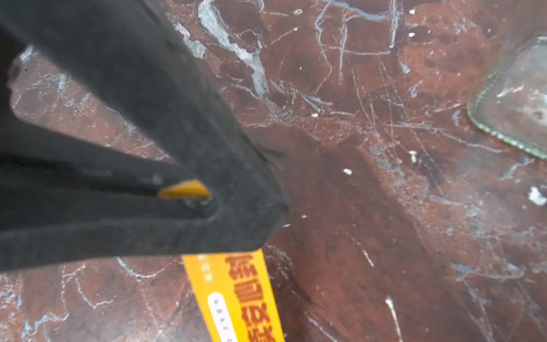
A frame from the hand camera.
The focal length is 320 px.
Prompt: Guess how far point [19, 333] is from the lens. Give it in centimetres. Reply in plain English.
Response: Along the camera's viewing axis, point [19, 333] is 11.9 centimetres out.

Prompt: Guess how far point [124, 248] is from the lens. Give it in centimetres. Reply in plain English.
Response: Along the camera's viewing axis, point [124, 248] is 6.1 centimetres out.

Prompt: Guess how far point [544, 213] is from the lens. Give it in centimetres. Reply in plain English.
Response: Along the camera's viewing axis, point [544, 213] is 10.6 centimetres out.

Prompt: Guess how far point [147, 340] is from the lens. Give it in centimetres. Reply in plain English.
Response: Along the camera's viewing axis, point [147, 340] is 10.9 centimetres out.

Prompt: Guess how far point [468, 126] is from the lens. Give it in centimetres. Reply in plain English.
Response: Along the camera's viewing axis, point [468, 126] is 12.8 centimetres out.

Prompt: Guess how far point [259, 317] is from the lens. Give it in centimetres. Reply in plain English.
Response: Along the camera's viewing axis, point [259, 317] is 8.5 centimetres out.

